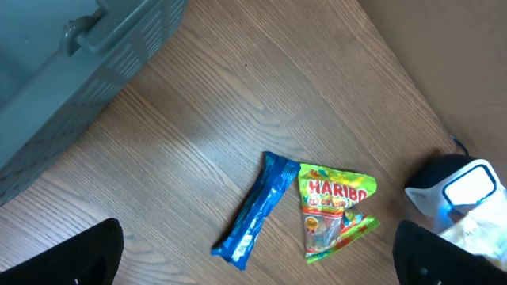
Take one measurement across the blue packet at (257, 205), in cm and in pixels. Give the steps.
Real span ~ 18.4 cm
Edges: (227, 261), (284, 158)
Span in the image = sqrt((284 - 227)**2 + (261 - 158)**2) = 118 px
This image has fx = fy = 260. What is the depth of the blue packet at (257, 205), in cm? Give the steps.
Distance = focal length * real span / span in the image = 260 * 18.4 / 118 = 40.5 cm
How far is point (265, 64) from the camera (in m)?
0.418
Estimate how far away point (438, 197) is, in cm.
46.2
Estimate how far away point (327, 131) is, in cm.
45.9
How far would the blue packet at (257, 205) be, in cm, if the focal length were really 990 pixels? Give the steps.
Distance = focal length * real span / span in the image = 990 * 18.4 / 118 = 154.4 cm
